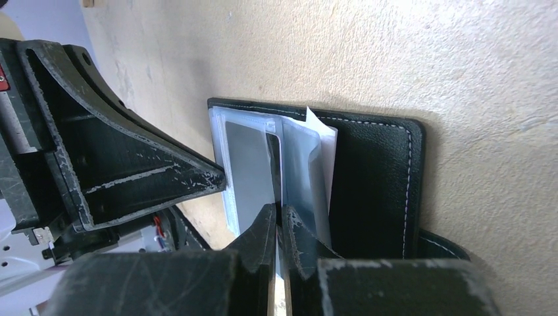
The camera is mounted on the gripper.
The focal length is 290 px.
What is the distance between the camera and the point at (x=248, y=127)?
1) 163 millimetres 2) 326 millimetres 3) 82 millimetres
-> 1)
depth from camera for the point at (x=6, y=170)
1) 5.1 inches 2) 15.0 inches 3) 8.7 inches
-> 1)
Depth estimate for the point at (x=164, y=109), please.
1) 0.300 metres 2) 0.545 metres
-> 1)
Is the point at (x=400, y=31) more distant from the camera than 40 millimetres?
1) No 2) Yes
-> 2)
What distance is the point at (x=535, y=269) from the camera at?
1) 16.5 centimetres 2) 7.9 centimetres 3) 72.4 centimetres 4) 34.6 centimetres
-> 2)
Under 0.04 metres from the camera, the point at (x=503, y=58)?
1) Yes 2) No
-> 2)
